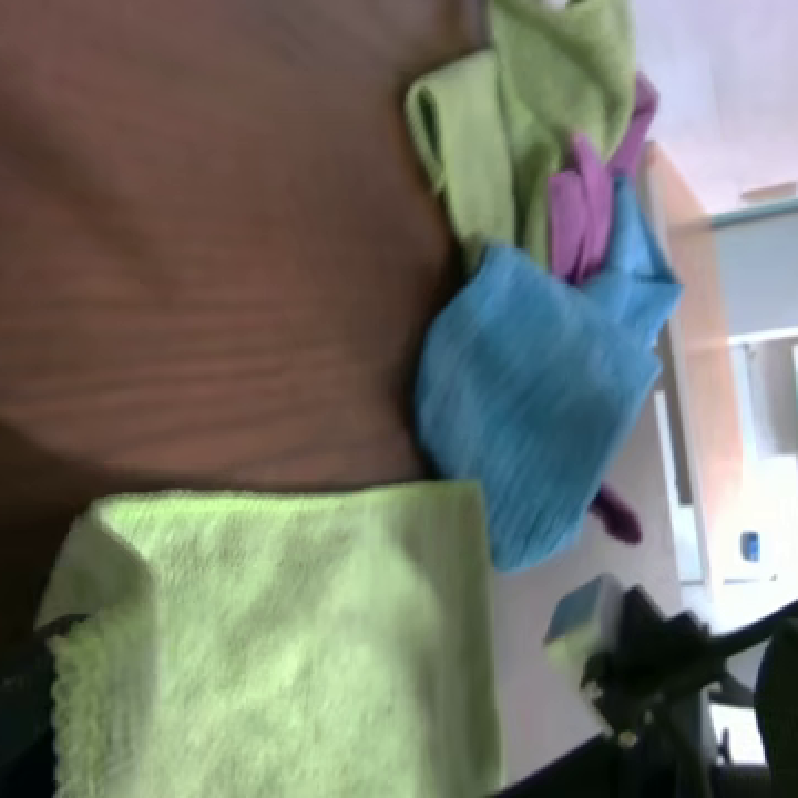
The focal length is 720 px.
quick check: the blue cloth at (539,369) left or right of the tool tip I'd say right.
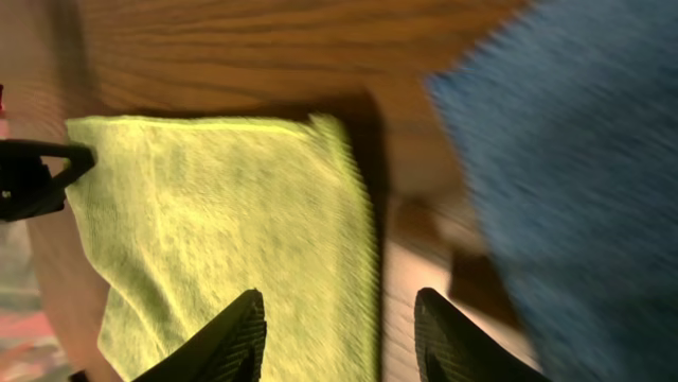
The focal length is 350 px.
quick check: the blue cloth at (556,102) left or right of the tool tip I'd say right.
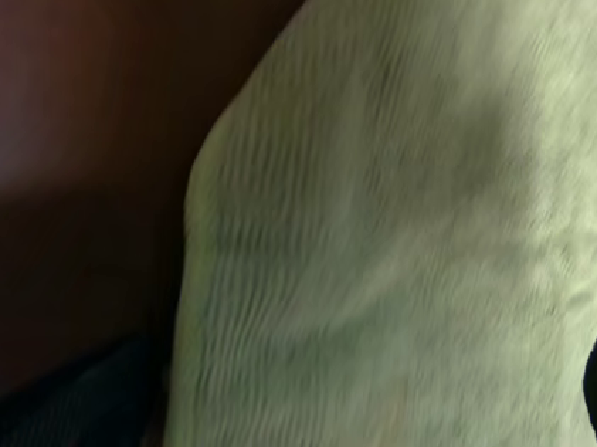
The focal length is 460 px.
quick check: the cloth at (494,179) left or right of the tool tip I'd say right.
